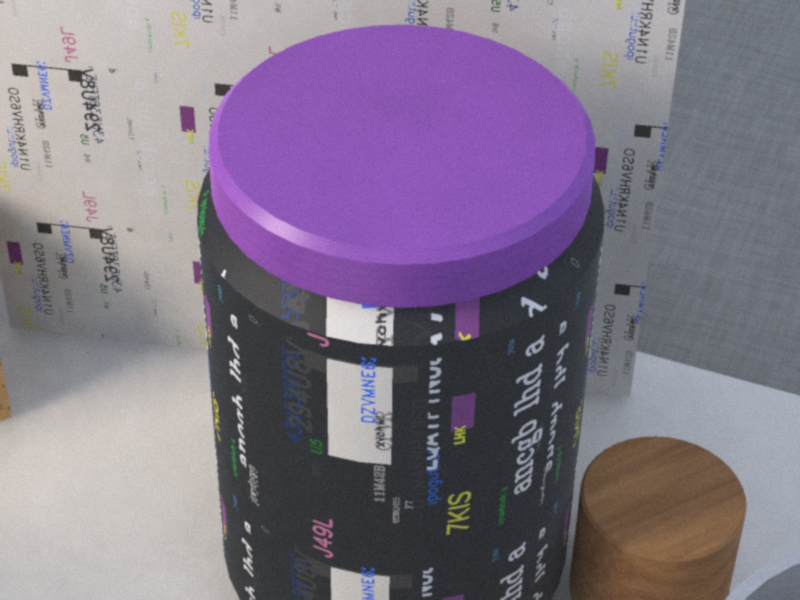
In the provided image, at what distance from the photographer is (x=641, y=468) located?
1.435 ft

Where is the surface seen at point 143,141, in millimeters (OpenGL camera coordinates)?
(-65, 40, -468)

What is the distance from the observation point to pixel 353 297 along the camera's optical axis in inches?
13.90

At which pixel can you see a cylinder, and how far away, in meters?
(656, 523), 0.425 meters

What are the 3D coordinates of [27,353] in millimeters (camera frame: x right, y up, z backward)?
(-105, -15, -515)

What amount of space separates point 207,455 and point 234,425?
9.1 centimetres

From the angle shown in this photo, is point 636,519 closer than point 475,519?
No

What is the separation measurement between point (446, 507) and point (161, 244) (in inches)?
5.46

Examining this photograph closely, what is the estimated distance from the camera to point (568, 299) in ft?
1.213

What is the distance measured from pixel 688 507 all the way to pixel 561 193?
10.5 centimetres

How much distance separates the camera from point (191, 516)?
18.55 inches

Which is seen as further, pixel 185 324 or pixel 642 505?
pixel 185 324

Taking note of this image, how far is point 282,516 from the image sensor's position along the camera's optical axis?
1.319 feet

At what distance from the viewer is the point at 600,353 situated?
495 millimetres

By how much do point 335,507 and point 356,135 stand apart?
0.080 metres

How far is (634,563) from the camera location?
1.381 ft

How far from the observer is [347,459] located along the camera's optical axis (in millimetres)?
379

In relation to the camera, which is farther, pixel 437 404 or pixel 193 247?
pixel 193 247
